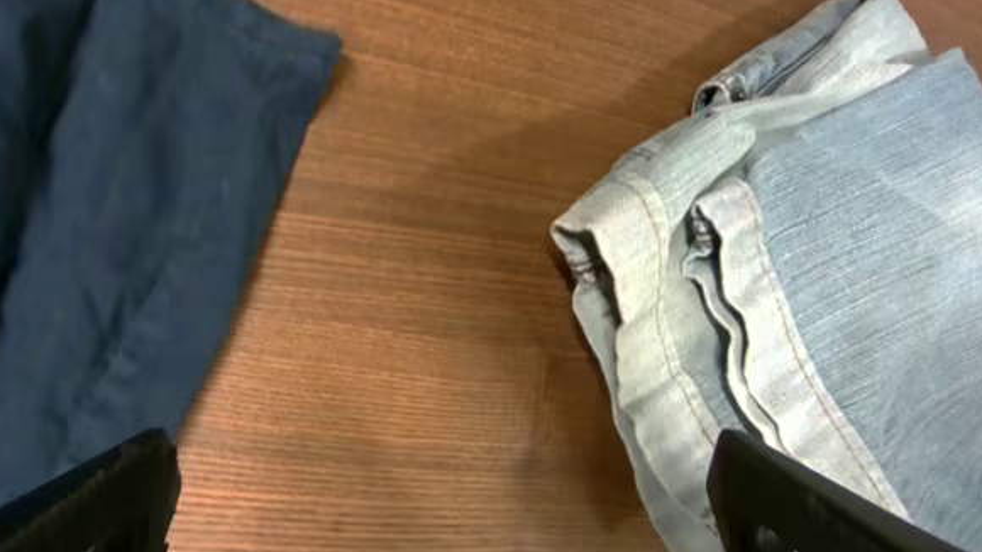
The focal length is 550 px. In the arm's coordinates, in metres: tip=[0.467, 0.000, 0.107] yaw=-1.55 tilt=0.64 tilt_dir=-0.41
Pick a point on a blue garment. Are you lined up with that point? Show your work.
Blue garment: pixel (114, 92)
Where the gripper would land, going straight down: (352, 385)
Gap right in the image ≈ -0.085 m
Gap up in the image ≈ 0.099 m
Image right, in the arm's axes = (cos(yaw), sin(yaw)) = (cos(-1.55), sin(-1.55)) = (0.021, -1.000)
Image up, in the arm's axes = (-sin(yaw), cos(yaw)) = (1.000, 0.021)
Move = gap right · image right + gap up · image up = -0.085 · (0.021, -1.000) + 0.099 · (1.000, 0.021) = (0.097, 0.087) m
New position = tip + move = (0.467, 0.000) + (0.097, 0.087) = (0.564, 0.087) m
Length of the move = √(0.097² + 0.087²) = 0.130 m
Lined up (within 0.02 m)? 0.130 ≥ 0.02, so no
